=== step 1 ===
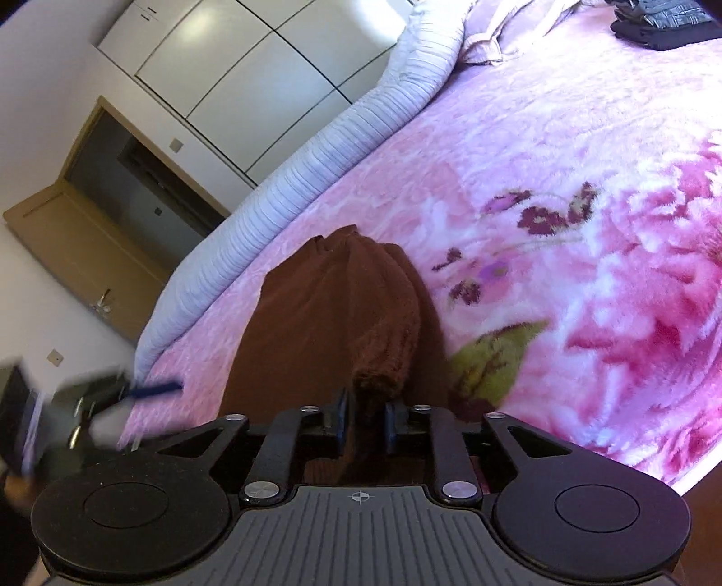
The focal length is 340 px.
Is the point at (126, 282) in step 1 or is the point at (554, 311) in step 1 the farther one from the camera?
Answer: point at (126, 282) in step 1
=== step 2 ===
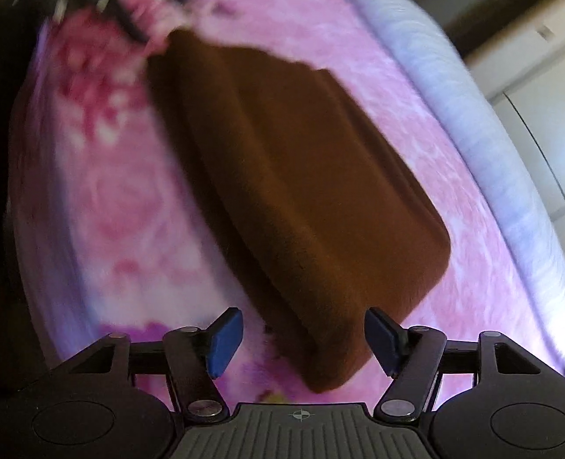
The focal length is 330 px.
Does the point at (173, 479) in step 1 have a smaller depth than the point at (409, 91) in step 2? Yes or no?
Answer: Yes
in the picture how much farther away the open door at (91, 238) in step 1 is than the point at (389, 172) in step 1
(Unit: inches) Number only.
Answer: 43.0
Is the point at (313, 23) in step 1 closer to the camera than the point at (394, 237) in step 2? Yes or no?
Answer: No
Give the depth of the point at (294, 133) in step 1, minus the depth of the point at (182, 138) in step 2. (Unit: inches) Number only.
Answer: 61.2
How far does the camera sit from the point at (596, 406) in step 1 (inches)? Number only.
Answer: 5.0
